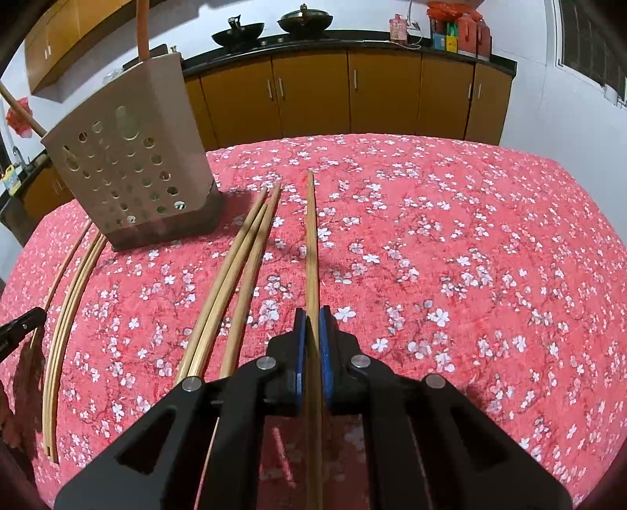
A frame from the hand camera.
The perforated beige utensil holder located at column 129, row 165 has a depth from the camera of 12.5 cm.
Comparing the spot at column 439, row 361 with the table run brown kitchen cabinets located at column 352, row 93, the object at greater depth is the table run brown kitchen cabinets located at column 352, row 93.
Going straight from the table run brown kitchen cabinets located at column 352, row 93 to the perforated beige utensil holder located at column 129, row 165 covers 125.1 cm.
